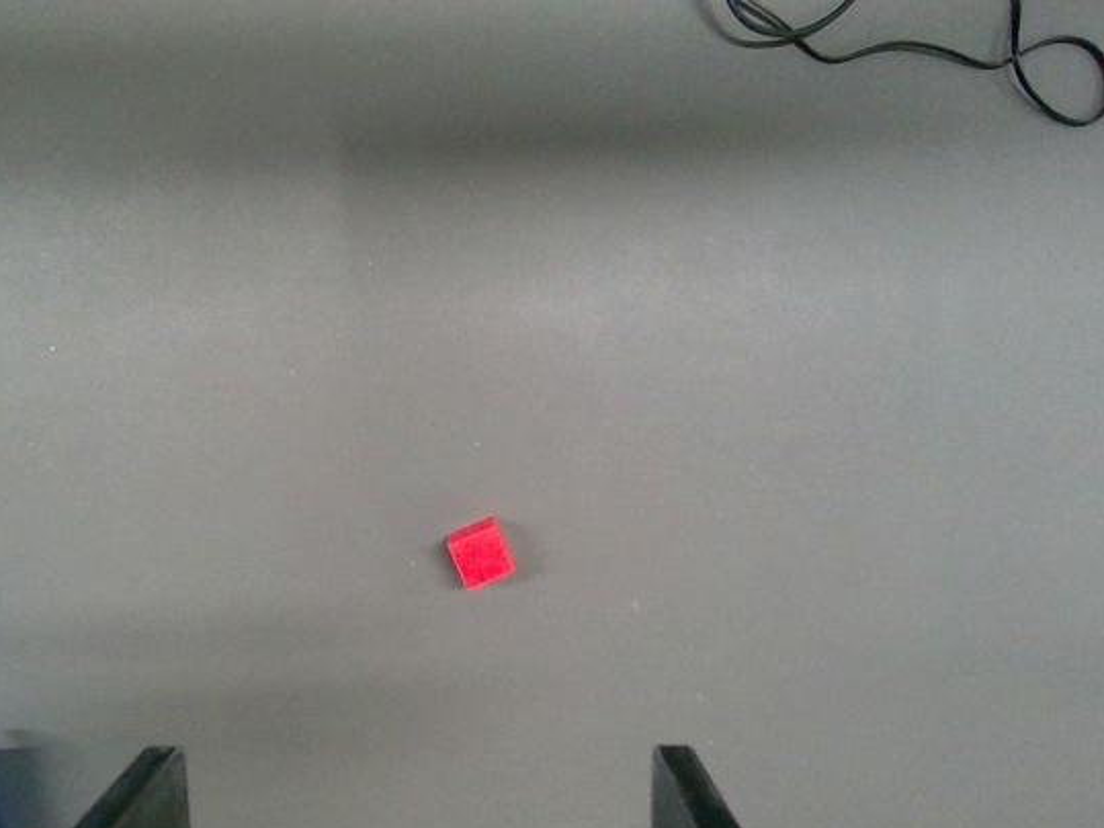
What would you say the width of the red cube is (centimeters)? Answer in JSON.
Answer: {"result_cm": 4.0}
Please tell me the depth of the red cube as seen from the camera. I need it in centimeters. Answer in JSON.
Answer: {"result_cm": 55.9}
